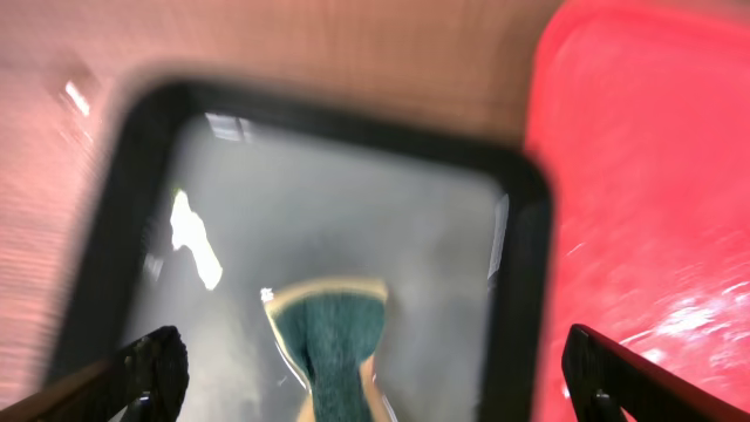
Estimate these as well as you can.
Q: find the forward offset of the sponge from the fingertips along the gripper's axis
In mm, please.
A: 48
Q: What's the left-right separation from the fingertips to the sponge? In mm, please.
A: 21 left
